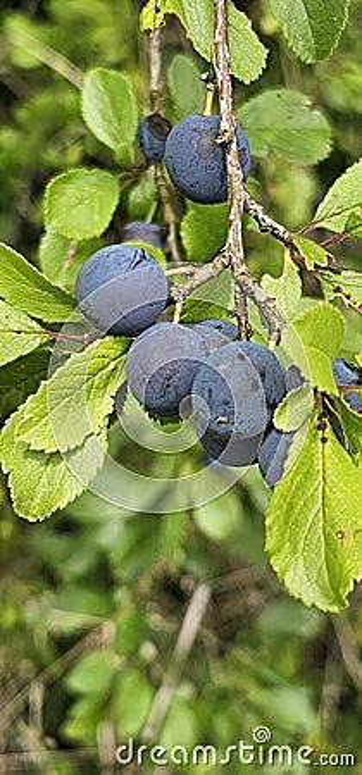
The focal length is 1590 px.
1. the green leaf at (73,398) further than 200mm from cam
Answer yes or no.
yes
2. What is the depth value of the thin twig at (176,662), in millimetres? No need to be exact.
657mm
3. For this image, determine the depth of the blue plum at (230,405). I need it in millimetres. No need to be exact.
316mm
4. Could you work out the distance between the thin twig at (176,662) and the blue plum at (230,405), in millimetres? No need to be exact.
358mm
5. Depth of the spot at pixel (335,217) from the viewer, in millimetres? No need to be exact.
389mm
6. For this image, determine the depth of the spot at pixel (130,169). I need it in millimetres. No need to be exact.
465mm
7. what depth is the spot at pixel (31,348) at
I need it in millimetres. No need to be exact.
348mm
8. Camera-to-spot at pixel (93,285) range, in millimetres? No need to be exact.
342mm
